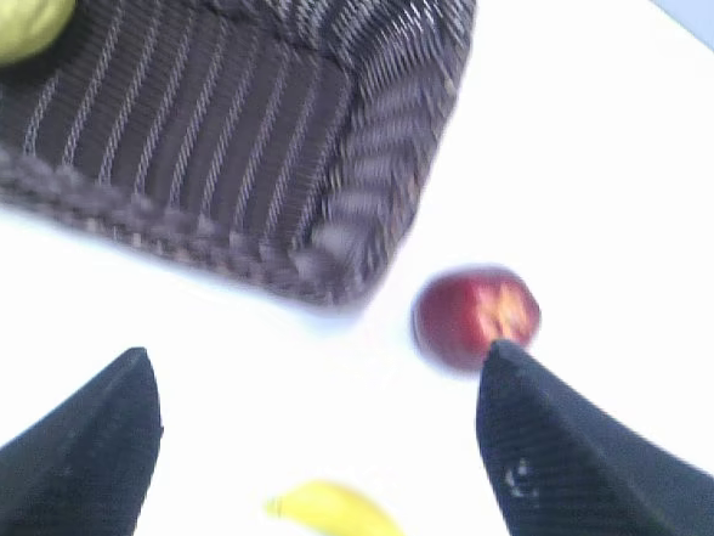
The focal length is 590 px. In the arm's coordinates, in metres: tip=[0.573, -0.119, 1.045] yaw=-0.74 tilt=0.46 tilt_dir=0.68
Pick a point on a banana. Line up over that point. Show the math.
Banana: pixel (345, 528)
Going straight down, the gripper lands at: (285, 321)
Offset right in the image ≈ 0.035 m
Offset up in the image ≈ -0.123 m
Image right, in the arm's axes = (cos(yaw), sin(yaw)) = (cos(-0.74), sin(-0.74)) = (0.738, -0.674)
Image up, in the arm's axes = (-sin(yaw), cos(yaw)) = (0.674, 0.738)
Move = offset right × image right + offset up × image up = 0.035 × (0.738, -0.674) + (-0.123) × (0.674, 0.738) = (-0.057, -0.114) m
Target = tip + move = (0.573, -0.119) + (-0.057, -0.114) = (0.516, -0.233) m
Distance to move = √((-0.057)² + (-0.114)²) = 0.127 m
Lined up already (within 0.02 m)? 0.127 ≥ 0.02, so no
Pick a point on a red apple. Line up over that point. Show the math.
Red apple: pixel (476, 316)
Going straight down, the gripper lands at: (285, 321)
Offset right in the image ≈ 0.102 m
Offset up in the image ≈ 0.005 m
Image right, in the arm's axes = (cos(yaw), sin(yaw)) = (cos(-0.74), sin(-0.74)) = (0.738, -0.674)
Image up, in the arm's axes = (-sin(yaw), cos(yaw)) = (0.674, 0.738)
Move = offset right × image right + offset up × image up = 0.102 × (0.738, -0.674) + 0.005 × (0.674, 0.738) = (0.079, -0.065) m
Target = tip + move = (0.573, -0.119) + (0.079, -0.065) = (0.652, -0.184) m
Distance to move = √(0.079² + (-0.065)²) = 0.102 m
Lined up already (within 0.02 m)? 0.102 ≥ 0.02, so no
